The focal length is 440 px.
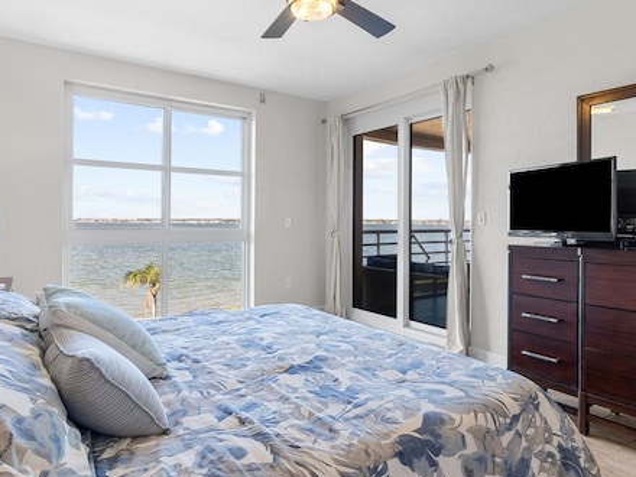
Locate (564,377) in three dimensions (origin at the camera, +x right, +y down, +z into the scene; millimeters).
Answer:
(1415, 801, 2522)

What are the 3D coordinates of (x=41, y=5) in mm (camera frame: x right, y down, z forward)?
(-1885, -1589, 2930)

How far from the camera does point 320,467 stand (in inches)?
40.2

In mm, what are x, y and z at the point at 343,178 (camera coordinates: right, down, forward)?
(289, -689, 4994)

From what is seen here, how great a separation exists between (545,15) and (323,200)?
2897 mm

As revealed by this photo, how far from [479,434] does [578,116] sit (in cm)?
253

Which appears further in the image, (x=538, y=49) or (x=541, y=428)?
(x=538, y=49)

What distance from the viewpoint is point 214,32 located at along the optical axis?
3345 millimetres

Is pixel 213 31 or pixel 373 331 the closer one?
pixel 373 331

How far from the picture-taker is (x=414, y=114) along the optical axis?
433 centimetres

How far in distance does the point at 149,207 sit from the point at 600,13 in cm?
395

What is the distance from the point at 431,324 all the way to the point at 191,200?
274cm

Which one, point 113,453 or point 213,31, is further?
point 213,31

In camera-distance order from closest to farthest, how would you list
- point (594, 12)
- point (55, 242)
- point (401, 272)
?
point (594, 12), point (55, 242), point (401, 272)

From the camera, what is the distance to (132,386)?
112cm

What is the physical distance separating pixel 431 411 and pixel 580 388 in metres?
1.65

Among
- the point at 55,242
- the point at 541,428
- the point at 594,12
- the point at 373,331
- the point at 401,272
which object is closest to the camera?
the point at 541,428

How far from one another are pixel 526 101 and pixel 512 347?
1.82 m

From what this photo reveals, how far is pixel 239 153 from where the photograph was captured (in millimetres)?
4790

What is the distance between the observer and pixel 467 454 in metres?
1.24

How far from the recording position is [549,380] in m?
2.59

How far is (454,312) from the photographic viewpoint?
12.3 ft

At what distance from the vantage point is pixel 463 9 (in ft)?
9.77
